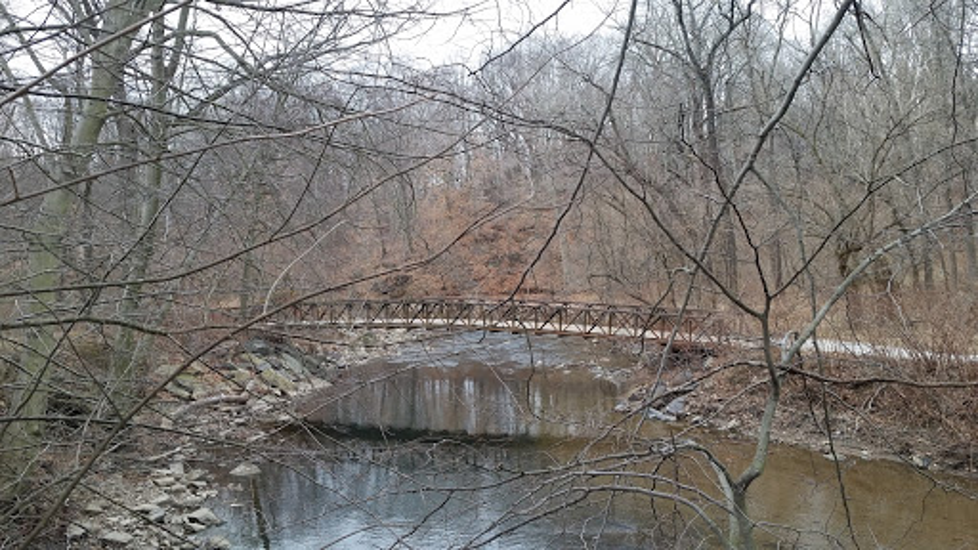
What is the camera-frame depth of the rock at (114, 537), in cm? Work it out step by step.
Edges: (101, 535), (132, 540)
Real size across the view ≈ 30.8 cm
Apparent size = sqrt((132 - 101)^2 + (540 - 535)^2) = 31 px
Focal length ≈ 740 px
Distance from the camera = focal length * real size / apparent size = 740 * 30.8 / 31 = 735.2 cm
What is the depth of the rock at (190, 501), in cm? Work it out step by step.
Edges: (173, 502), (204, 499)
Real size across the view ≈ 38.7 cm
Apparent size = sqrt((204 - 173)^2 + (502 - 499)^2) = 31 px
Distance from the camera = focal length * real size / apparent size = 740 * 38.7 / 31 = 923.8 cm
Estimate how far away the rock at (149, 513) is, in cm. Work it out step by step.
Edges: (132, 507), (164, 517)
Real size across the view ≈ 37.0 cm
Apparent size = sqrt((164 - 132)^2 + (517 - 507)^2) = 34 px
Distance from the camera = focal length * real size / apparent size = 740 * 37.0 / 34 = 805.3 cm
